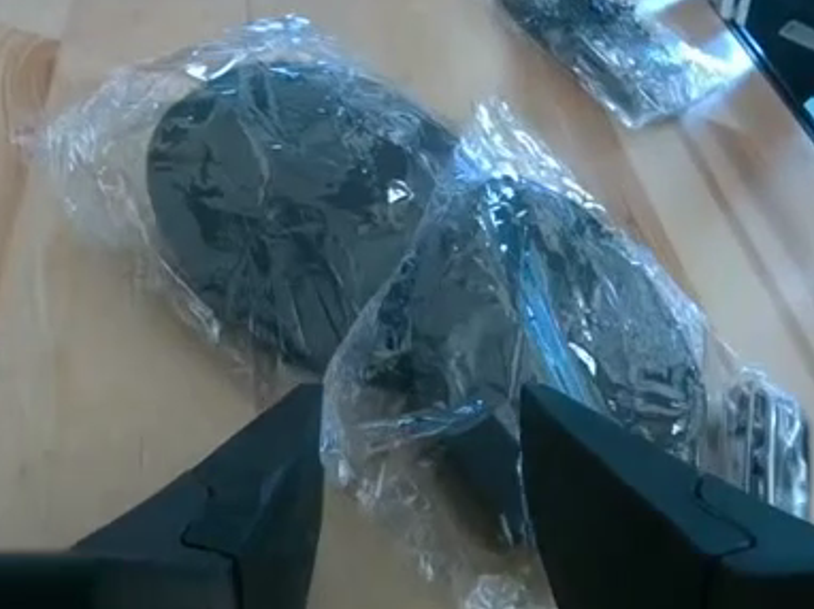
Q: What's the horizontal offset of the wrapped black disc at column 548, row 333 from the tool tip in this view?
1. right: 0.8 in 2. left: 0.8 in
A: 1
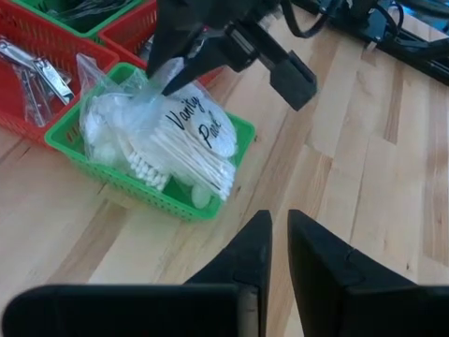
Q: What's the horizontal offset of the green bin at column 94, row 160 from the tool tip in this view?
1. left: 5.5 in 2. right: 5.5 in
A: 1
